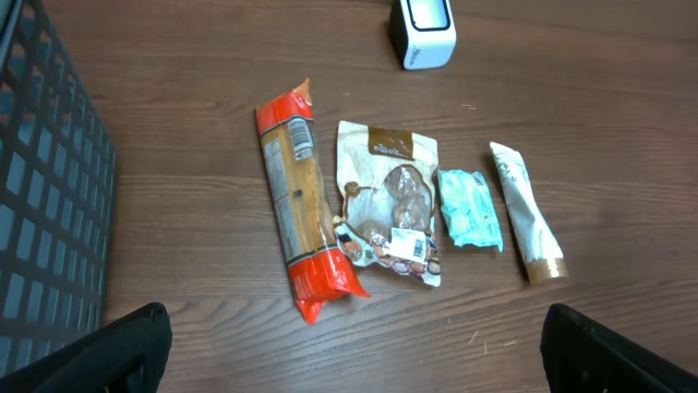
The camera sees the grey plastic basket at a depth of 27cm.
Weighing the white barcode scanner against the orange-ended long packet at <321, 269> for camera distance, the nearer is the orange-ended long packet.
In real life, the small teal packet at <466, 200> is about 11cm long.
